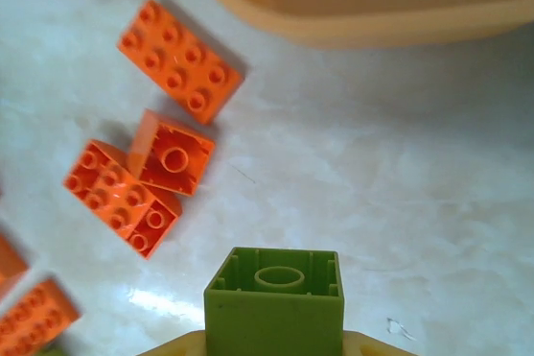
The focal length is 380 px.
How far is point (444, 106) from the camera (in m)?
0.178
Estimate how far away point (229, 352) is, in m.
0.086
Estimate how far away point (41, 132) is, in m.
0.225
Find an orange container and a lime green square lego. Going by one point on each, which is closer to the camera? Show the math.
Orange container: at (395, 5), depth ≈ 17.5 cm
Lime green square lego: at (272, 312), depth ≈ 8.3 cm
Comparison: 8.3 < 17.5
Closer: lime green square lego
